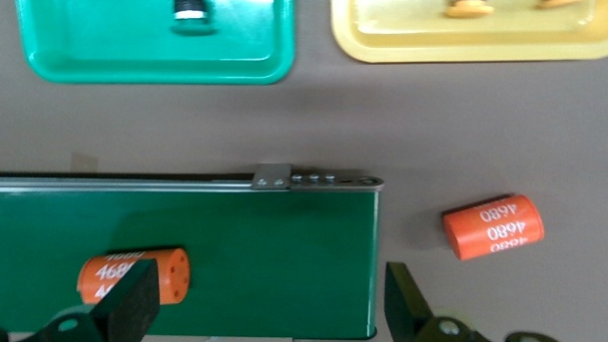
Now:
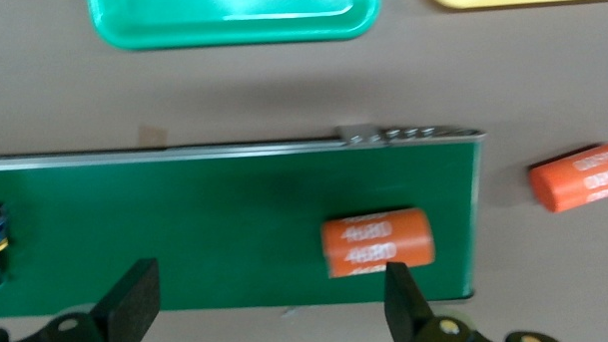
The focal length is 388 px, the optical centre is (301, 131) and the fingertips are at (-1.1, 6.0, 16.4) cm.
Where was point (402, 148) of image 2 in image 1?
[304, 193]
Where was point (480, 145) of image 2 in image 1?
[378, 195]
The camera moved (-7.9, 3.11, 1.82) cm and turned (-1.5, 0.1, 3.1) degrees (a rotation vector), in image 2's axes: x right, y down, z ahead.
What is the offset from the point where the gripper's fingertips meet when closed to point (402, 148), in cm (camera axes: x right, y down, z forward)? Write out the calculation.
Match in image 1: (304, 193)
Lens distortion: small
Corrected for the turn = (304, 193) rotated by (1.5, -0.1, -3.1) degrees = (306, 182)
Shift in x = 306 - 402 = -96 px
Pixels from centre = 306 - 301 = 5 px
Depth = (focal length * move right - pixels from centre * move ahead) / shift = (388 * (-7.9) - 5 * 1.82) / (-96) = (-3065.2 - 9.1) / (-96) = -3074.3 / (-96) = 32.0 cm
Right of the camera = (x - centre x) * depth / focal length = (402 - 301) * 32.0 / 388 = 8.3 cm
Down from the camera = (y - centre y) * depth / focal length = (148 - 131) * 32.0 / 388 = 1.4 cm
From the fingertips = (right, down, depth) - fingertips = (8.3, 1.4, 32.0) - (-1.1, 6.0, 16.4) = (9.4, -4.6, 15.6) cm
Would the fingertips close on that exact spot? no
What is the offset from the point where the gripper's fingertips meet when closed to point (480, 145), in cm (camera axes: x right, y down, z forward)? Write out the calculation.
Match in image 1: (378, 195)
Lens distortion: small
Corrected for the turn = (378, 195) rotated by (1.5, -0.1, -3.1) degrees = (380, 180)
Shift in x = 380 - 480 = -100 px
Pixels from centre = 380 - 301 = 79 px
Depth = (focal length * move right - pixels from centre * move ahead) / shift = (388 * (-7.9) - 79 * 1.82) / (-100) = (-3065.2 - 143.78) / (-100) = -3208.98 / (-100) = 32.1 cm
Right of the camera ~ 15.0 cm
Down from the camera ~ 1.1 cm
From the fingertips = (right, down, depth) - fingertips = (15.0, 1.1, 32.1) - (-1.1, 6.0, 16.4) = (16.1, -4.9, 15.7) cm
Would the fingertips close on that exact spot? no
